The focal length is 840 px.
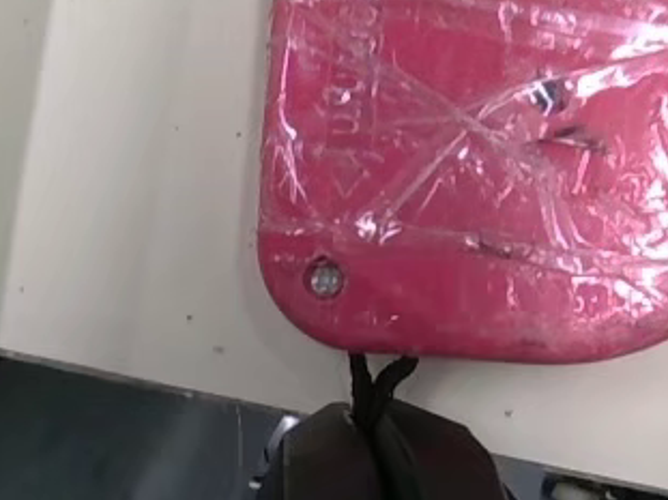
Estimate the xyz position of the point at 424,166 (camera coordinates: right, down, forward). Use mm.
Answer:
(9, -9, 91)

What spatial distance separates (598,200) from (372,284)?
0.026 metres

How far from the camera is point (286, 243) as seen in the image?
0.090 meters

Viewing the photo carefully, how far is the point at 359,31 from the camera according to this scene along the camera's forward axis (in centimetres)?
9.2

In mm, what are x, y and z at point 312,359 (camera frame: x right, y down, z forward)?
(-3, 13, 102)

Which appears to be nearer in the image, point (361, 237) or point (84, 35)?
point (361, 237)

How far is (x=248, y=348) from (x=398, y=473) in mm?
33

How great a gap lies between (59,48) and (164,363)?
0.143 feet

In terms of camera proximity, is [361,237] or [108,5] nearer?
[361,237]

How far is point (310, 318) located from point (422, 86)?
0.089 ft

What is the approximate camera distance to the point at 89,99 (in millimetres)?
110

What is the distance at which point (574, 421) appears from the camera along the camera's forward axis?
0.099m

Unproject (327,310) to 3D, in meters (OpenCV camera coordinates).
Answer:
(-0.001, 0.007, 0.091)

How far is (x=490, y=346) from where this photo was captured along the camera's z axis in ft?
0.299

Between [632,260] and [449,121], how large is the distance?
24 millimetres

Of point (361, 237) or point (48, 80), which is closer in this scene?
point (361, 237)

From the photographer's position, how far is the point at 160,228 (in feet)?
0.352

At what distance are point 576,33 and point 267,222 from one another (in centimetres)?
3.9

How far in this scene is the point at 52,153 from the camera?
0.110 metres

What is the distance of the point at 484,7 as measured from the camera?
94 mm

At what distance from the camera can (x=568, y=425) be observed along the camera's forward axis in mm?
99
